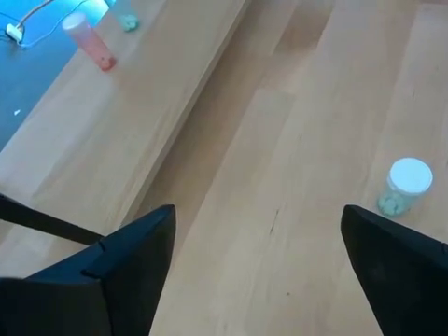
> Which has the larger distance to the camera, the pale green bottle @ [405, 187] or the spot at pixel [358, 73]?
spot at pixel [358, 73]
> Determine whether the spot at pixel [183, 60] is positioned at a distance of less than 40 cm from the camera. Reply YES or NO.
YES
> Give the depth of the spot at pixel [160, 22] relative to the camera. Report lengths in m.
0.379
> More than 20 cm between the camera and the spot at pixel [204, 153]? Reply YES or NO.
YES
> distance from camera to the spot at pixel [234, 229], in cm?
28.4
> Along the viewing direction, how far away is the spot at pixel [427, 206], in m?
0.247
